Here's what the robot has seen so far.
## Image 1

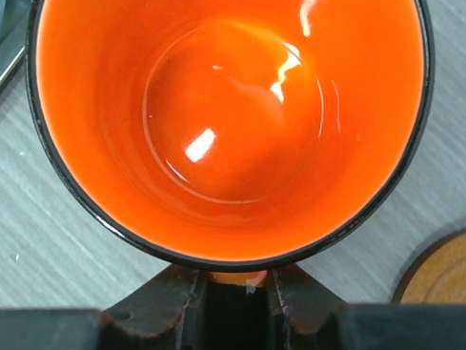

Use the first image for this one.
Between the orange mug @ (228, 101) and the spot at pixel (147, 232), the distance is 7 cm.
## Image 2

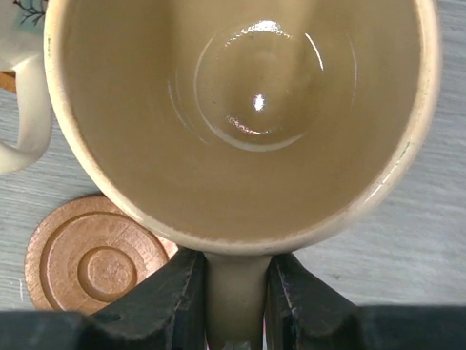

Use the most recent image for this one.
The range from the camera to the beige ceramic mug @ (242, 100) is 15 cm.
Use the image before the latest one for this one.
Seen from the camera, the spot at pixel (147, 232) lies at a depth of 10 cm.
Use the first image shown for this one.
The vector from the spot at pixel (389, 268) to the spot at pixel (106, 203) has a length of 16 cm.
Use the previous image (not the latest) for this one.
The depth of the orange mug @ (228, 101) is 15 cm.
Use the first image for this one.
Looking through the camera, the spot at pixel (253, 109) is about 15 cm away.
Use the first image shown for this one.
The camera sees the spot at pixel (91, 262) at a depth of 21 cm.
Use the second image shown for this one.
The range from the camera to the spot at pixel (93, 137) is 10 cm.
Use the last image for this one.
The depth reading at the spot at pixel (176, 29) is 13 cm.
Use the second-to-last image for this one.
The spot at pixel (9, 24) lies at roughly 22 cm from the camera.
